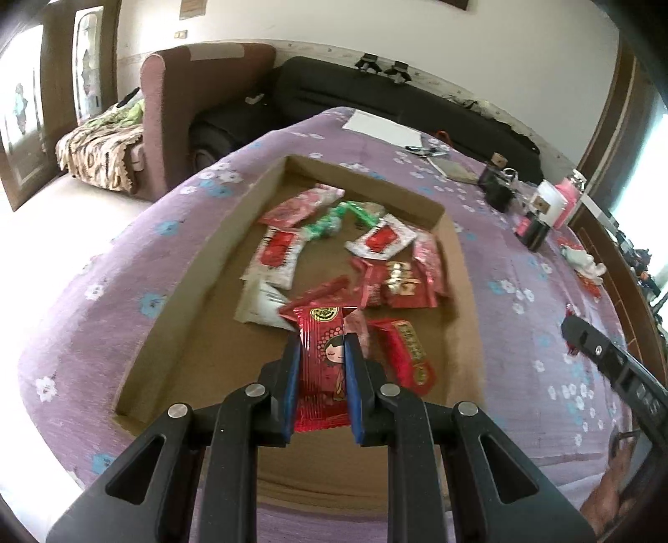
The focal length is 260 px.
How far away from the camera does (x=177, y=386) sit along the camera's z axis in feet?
0.43

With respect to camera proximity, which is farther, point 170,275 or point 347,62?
point 347,62

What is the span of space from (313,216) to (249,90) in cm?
152.2

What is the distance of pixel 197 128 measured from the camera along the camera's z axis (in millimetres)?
1043

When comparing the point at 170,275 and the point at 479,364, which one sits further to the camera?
the point at 170,275

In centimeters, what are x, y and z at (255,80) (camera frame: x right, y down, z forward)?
(-41.1, -120.1, 122.7)

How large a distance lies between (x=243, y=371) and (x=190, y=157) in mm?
1417

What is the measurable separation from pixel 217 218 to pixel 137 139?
1413 millimetres

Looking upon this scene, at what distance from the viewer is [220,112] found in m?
1.08

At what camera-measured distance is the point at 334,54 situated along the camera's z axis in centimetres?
122.3

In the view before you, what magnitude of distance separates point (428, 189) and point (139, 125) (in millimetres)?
1787

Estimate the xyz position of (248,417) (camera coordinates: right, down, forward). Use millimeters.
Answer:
(-22, 43, 67)

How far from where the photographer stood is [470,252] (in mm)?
293

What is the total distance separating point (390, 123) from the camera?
58.9cm

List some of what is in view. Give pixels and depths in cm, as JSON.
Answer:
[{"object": "shallow cardboard box", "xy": [234, 234], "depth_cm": 20.2}, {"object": "purple flowered cloth", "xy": [535, 293], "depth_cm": 27.7}, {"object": "brown armchair", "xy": [192, 105], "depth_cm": 95.5}, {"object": "cartoon girl", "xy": [335, 353], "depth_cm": 11.3}]

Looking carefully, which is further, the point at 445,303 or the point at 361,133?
the point at 361,133

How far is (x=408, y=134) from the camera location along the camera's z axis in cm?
56.5

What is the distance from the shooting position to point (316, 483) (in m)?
0.11
